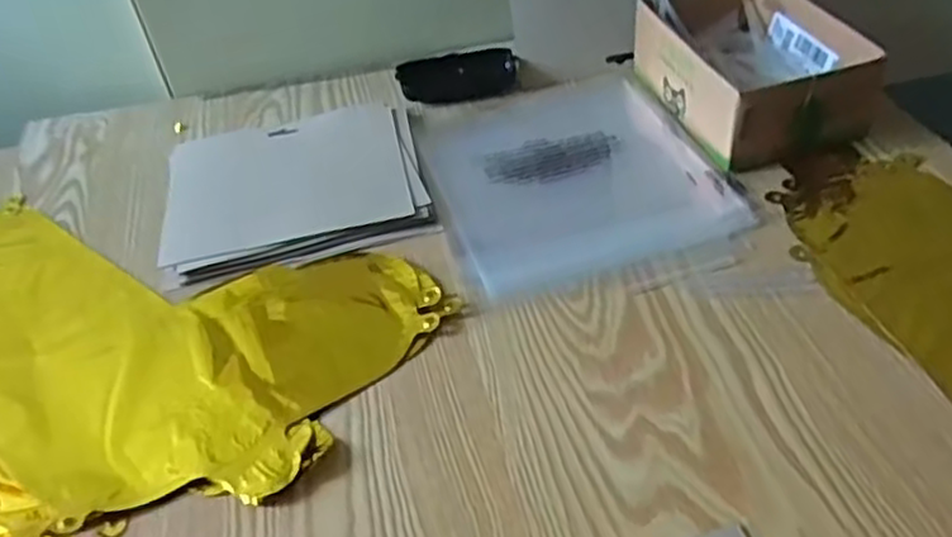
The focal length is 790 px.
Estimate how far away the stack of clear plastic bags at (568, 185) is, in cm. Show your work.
Opposite edges: (458, 258), (735, 180)
Actual size ≈ 23.2 cm
Apparent size = sqrt((735 - 458)^2 + (258 - 180)^2) = 288 px
Distance = focal length * actual size / apparent size = 790 * 23.2 / 288 = 63.6 cm
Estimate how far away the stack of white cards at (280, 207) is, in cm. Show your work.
Opposite edges: (157, 257), (432, 200)
Actual size ≈ 22.9 cm
Apparent size = sqrt((432 - 157)^2 + (257 - 200)^2) = 281 px
Distance = focal length * actual size / apparent size = 790 * 22.9 / 281 = 64.4 cm
